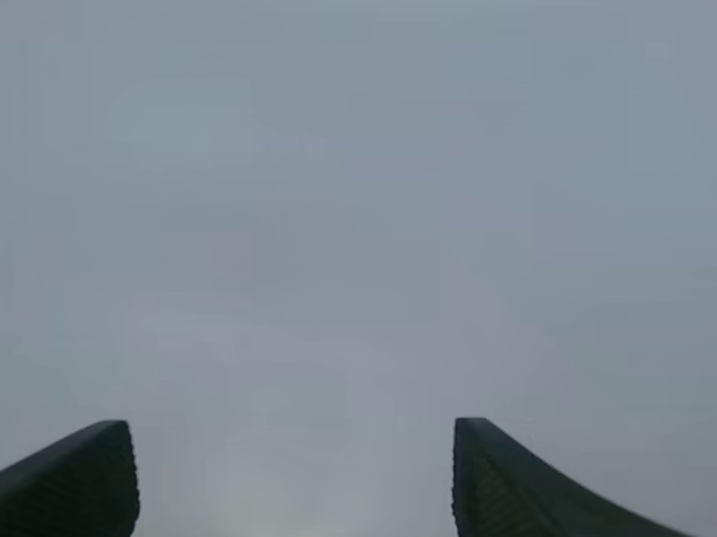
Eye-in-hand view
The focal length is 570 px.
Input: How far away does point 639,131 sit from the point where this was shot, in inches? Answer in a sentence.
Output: The range from the camera to point 639,131 is 6.9 in.
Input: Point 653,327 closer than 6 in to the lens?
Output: No
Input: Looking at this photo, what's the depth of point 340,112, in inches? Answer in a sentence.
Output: The image puts point 340,112 at a depth of 6.9 in.
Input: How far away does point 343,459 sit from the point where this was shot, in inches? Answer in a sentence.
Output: Seen from the camera, point 343,459 lies at a depth of 11.0 in.
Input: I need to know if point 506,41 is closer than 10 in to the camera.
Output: Yes
